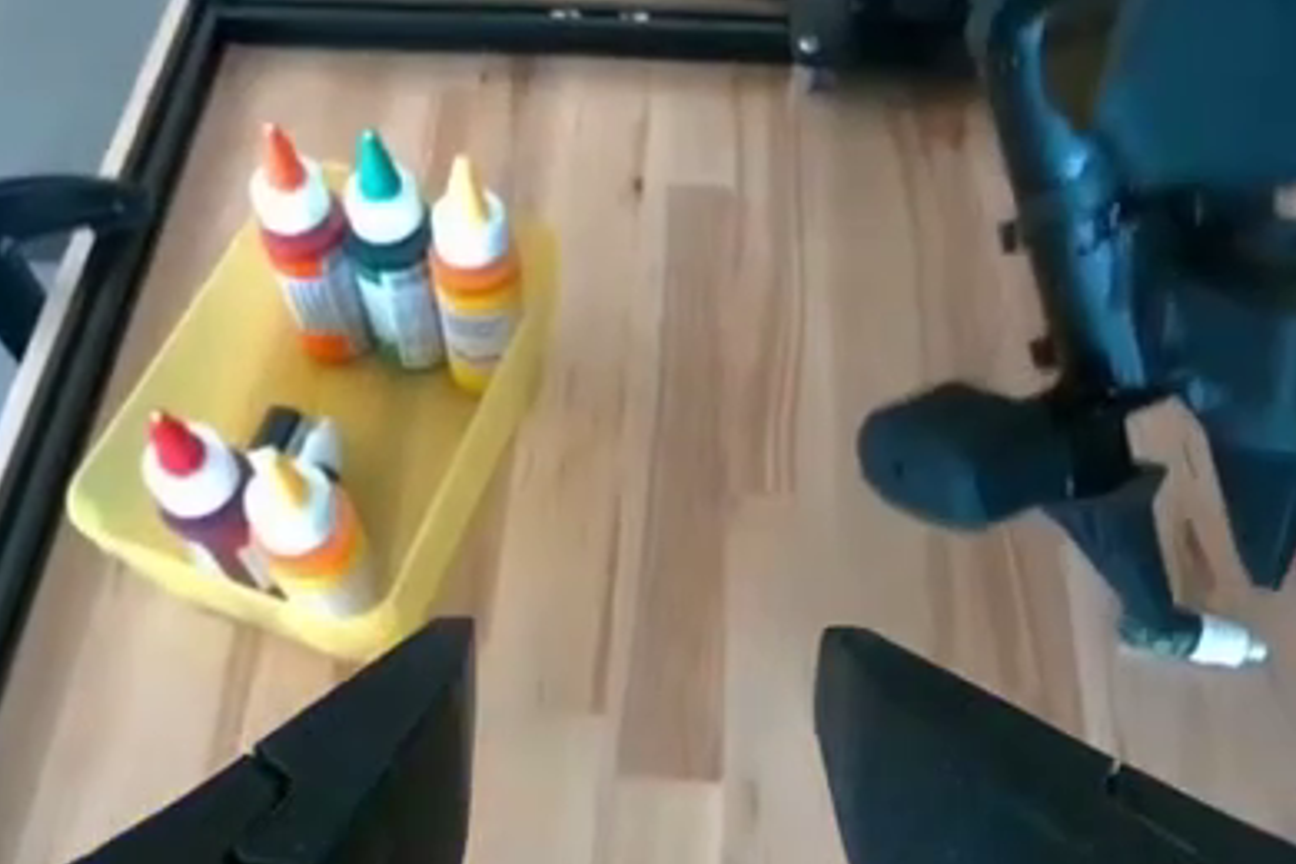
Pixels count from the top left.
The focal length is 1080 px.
**Question:** Is the white cap at pixel (290, 486) too broad to fit between fingers with a 0.06 m opening? Yes or no?
**Answer:** No

**Question:** Toward which side of the image, left or right, must the yellow tray at pixel (423, 433) move to be horizontally centred?
**Answer:** right

